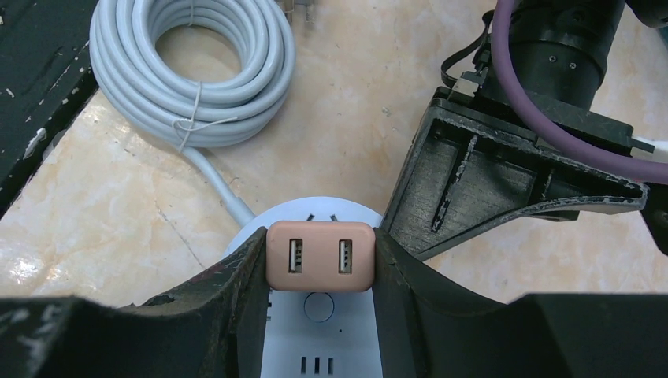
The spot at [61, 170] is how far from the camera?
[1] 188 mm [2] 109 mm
[1]
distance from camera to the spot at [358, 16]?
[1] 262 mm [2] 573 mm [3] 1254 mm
[1]
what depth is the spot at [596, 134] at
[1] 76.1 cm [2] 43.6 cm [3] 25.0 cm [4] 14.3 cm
[4]
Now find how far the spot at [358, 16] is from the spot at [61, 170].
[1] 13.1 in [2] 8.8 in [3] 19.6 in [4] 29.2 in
[2]
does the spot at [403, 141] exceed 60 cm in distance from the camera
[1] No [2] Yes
[1]
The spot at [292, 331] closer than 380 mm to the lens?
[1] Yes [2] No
[1]
